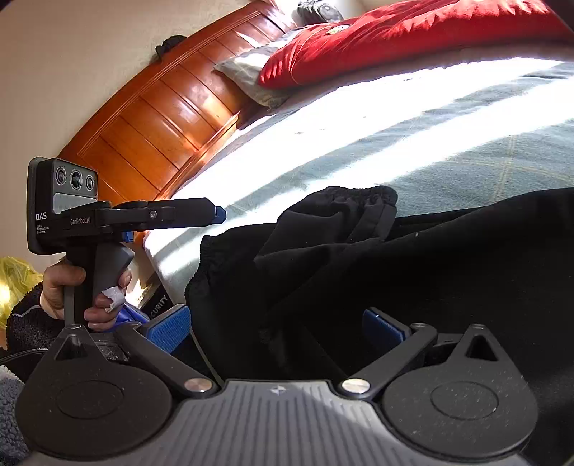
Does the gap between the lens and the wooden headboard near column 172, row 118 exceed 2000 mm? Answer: no
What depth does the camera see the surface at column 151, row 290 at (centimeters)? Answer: 113.6 cm
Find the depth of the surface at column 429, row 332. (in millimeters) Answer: 81 mm
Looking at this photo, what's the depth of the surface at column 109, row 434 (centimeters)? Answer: 3.6 cm
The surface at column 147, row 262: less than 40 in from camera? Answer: no
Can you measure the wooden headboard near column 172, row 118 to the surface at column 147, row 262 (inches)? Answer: 27.5 in
